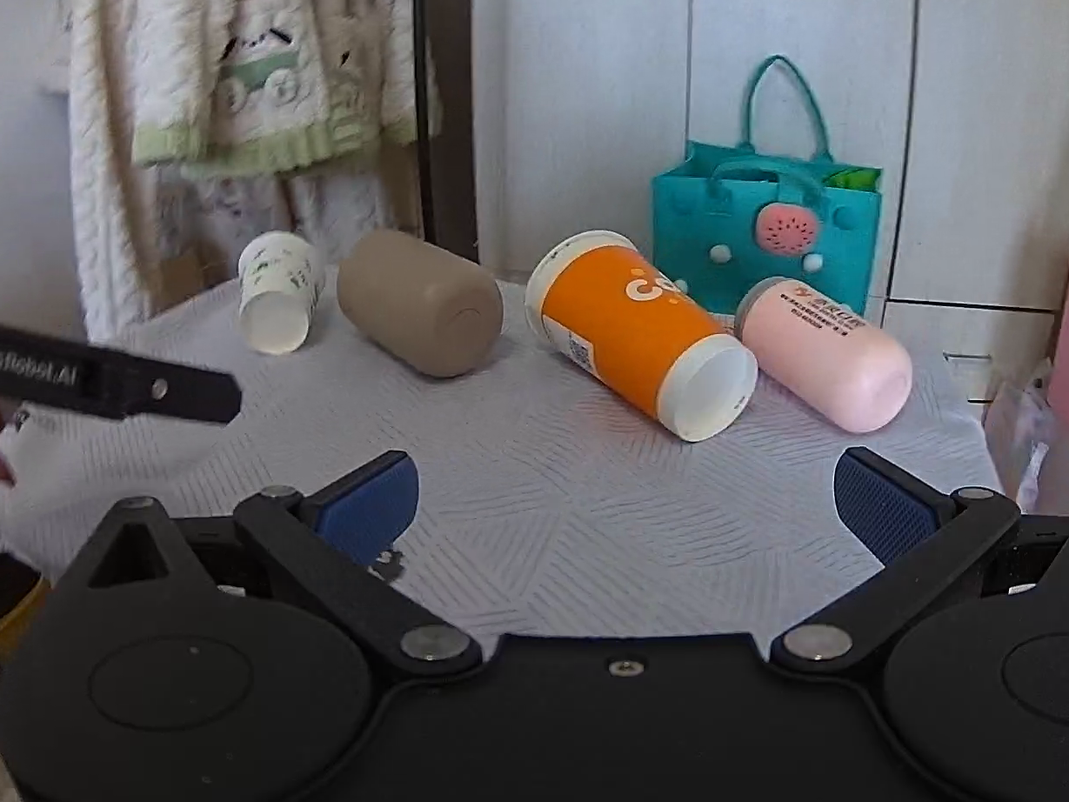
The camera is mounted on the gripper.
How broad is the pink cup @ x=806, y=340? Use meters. About 0.058 meters
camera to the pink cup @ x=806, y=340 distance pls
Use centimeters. About 36.1 centimeters
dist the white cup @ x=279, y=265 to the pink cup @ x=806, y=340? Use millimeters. About 361 millimeters
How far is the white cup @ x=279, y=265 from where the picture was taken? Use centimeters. About 42.2 centimeters
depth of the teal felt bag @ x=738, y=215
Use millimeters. About 812 millimeters
